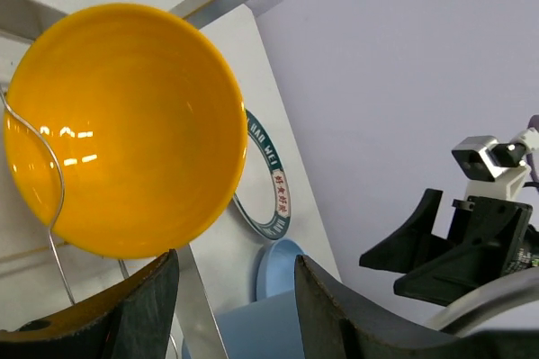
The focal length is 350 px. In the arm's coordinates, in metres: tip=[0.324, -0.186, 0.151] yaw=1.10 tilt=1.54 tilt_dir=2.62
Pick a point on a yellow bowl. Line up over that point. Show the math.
Yellow bowl: pixel (134, 99)
Going straight down, the gripper lands at: (42, 317)
Offset right in the image ≈ -0.040 m (as if seen from straight overhead; perspective puts the point's pixel right of the landing spot)
Offset up in the image ≈ 0.100 m
Image right, in the arm's axes = (cos(yaw), sin(yaw)) = (cos(1.10), sin(1.10)) = (0.454, 0.891)
Image up, in the arm's axes = (-sin(yaw), cos(yaw)) = (-0.891, 0.454)
Move = offset right × image right + offset up × image up = -0.040 × (0.454, 0.891) + 0.100 × (-0.891, 0.454) = (-0.107, 0.010) m
New position = tip + move = (0.324, -0.186) + (-0.107, 0.010) = (0.217, -0.176) m
Length of the move = √((-0.107)² + 0.010²) = 0.107 m
Lined up before moving (within 0.02 m)? 0.107 ≥ 0.02, so no
